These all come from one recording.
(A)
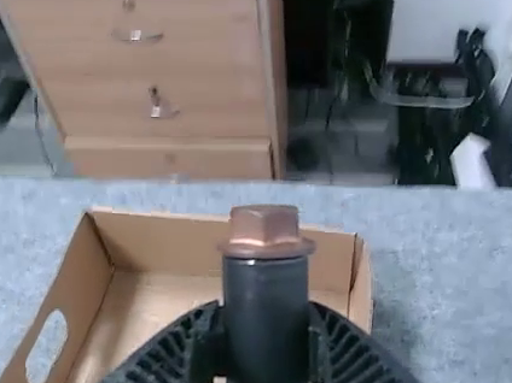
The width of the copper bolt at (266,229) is 1.6cm.
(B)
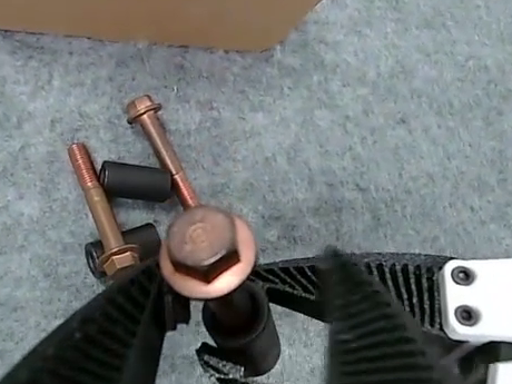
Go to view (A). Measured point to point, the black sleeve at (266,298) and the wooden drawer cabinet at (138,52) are 98.6cm apart.
